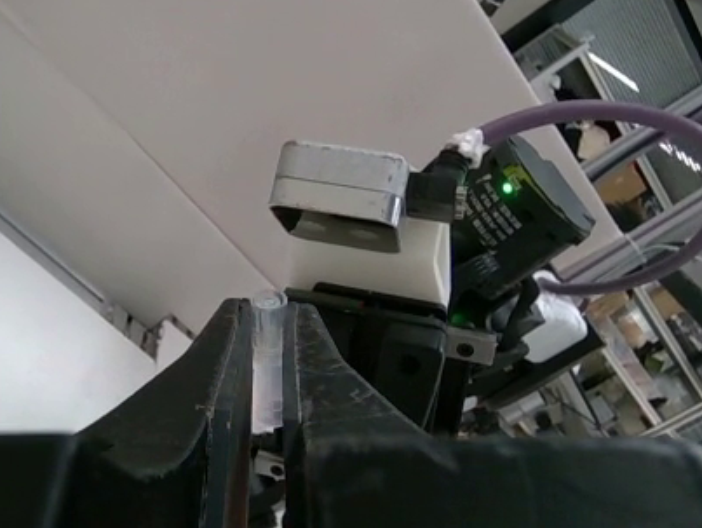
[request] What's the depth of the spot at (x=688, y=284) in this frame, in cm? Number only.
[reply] 90.1
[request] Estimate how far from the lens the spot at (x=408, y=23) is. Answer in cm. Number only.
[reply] 72.9
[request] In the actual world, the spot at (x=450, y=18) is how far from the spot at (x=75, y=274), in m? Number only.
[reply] 0.540
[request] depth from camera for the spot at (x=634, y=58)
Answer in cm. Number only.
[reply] 387.5
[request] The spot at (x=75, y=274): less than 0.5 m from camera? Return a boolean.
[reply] false
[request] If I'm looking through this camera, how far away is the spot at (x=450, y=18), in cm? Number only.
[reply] 73.0
